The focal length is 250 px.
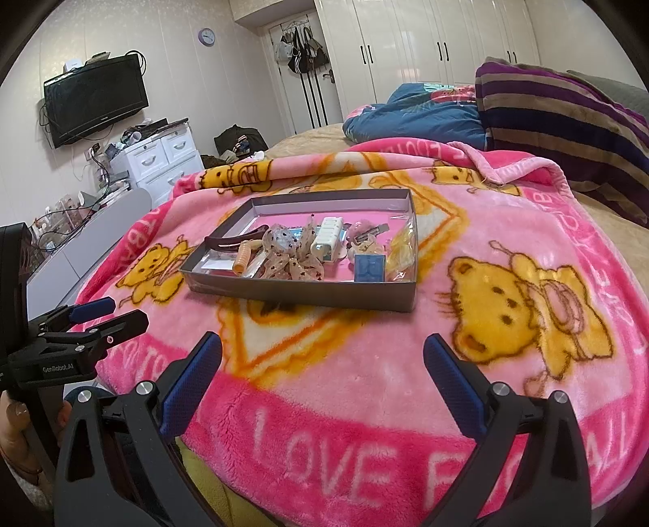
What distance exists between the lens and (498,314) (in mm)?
199

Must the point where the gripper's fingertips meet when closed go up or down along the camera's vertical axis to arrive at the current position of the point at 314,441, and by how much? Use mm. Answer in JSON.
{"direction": "down", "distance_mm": 98}

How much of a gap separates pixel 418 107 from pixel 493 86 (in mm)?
249

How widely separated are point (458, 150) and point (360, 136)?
0.40 m

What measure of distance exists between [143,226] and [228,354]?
43.3 cm

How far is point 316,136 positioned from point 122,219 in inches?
44.32

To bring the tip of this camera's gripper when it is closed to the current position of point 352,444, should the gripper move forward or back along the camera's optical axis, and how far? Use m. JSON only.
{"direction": "forward", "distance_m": 0.019}

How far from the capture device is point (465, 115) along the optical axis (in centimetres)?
50.3

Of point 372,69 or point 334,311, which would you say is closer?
point 334,311

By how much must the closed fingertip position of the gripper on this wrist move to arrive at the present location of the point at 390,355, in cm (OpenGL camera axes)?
(5.8, -4.0, -7.3)

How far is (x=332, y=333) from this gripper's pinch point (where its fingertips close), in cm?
10.9

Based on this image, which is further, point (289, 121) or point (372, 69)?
point (289, 121)

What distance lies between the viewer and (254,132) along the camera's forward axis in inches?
82.17

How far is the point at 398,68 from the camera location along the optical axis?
1823 millimetres

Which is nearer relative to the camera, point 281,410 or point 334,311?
point 281,410

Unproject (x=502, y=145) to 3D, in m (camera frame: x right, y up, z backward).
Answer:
(0.459, 0.313, -0.456)

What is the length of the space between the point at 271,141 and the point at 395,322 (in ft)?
10.57

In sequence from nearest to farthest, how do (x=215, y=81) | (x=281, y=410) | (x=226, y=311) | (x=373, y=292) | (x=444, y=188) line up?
(x=281, y=410)
(x=373, y=292)
(x=226, y=311)
(x=444, y=188)
(x=215, y=81)

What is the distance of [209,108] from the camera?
5.968 ft

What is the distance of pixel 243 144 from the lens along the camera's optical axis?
1974 mm

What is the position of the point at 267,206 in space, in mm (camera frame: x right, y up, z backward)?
(-107, 119, -466)

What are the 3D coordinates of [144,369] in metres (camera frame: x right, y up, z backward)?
(-0.215, -0.123, -0.224)

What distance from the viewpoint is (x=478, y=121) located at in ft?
1.63

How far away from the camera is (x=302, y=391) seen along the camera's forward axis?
192 mm

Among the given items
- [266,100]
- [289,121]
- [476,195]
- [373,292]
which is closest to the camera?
[373,292]

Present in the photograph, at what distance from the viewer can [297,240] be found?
31.9 cm

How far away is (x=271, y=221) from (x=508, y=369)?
0.42 metres
